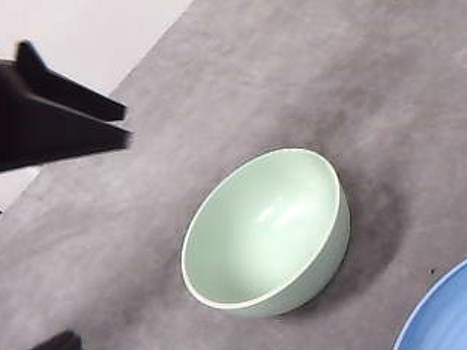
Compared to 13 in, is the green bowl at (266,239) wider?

no

